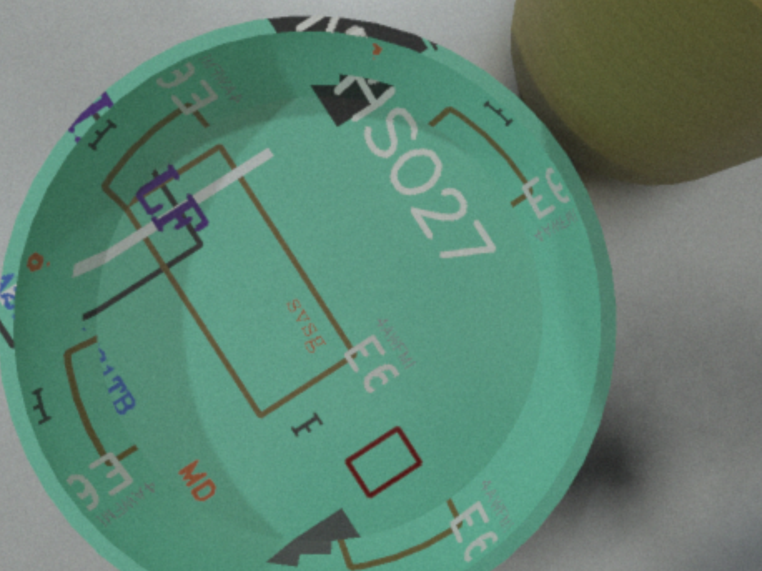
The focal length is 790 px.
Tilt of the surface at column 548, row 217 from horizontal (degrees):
55 degrees
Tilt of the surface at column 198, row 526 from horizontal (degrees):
51 degrees
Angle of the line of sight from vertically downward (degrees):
3 degrees
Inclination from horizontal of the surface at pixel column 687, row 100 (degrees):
90 degrees
